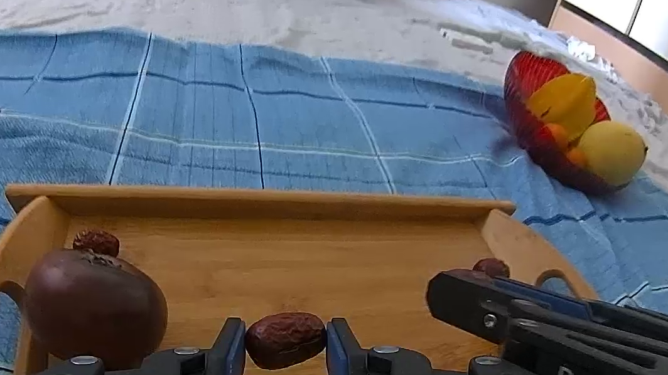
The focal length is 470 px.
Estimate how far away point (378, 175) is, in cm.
39.3
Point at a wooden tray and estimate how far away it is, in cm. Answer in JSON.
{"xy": [266, 204], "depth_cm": 30.0}
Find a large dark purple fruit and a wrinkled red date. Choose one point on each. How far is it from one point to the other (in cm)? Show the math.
Large dark purple fruit: pixel (96, 308), depth ≈ 17.1 cm
Wrinkled red date: pixel (285, 340), depth ≈ 14.8 cm
Gap across the image ≈ 7.4 cm
Depth gap = 17.1 - 14.8 = 2.3 cm
Total distance = sqrt(gap across the image^2 + depth gap^2) = sqrt(7.4^2 + 2.3^2) = 7.7 cm
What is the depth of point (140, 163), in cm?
32.8
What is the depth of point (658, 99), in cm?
103.1
